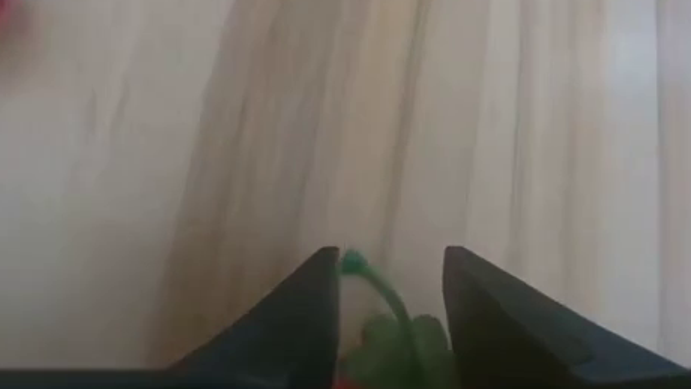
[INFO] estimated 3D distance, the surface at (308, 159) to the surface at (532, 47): 8.4 centimetres
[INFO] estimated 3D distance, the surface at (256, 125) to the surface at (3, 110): 5.7 centimetres
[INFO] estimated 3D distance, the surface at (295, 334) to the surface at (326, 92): 8.2 centimetres
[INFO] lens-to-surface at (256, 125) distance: 12.7 centimetres
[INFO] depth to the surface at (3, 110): 11.0 centimetres
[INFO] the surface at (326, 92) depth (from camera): 13.4 centimetres
